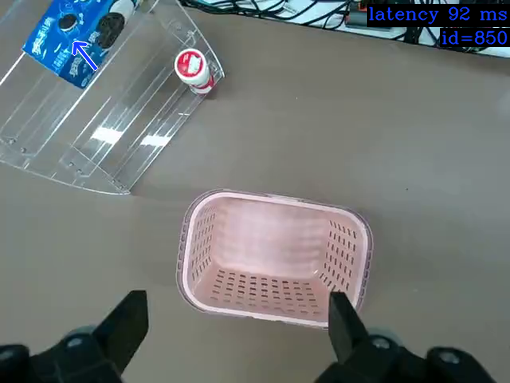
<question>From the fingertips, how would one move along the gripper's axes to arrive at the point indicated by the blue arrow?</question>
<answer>Head 220 millimetres left, 208 millimetres up and 247 millimetres forward.</answer>
